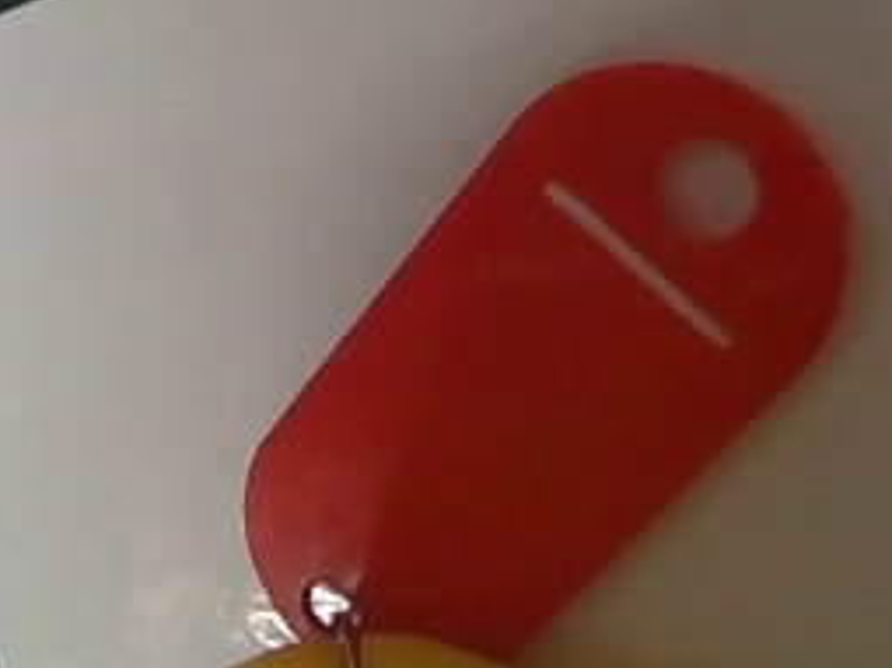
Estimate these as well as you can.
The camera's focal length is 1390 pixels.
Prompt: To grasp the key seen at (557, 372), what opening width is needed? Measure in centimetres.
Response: 2.2

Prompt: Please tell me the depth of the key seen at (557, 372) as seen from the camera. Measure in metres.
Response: 0.086

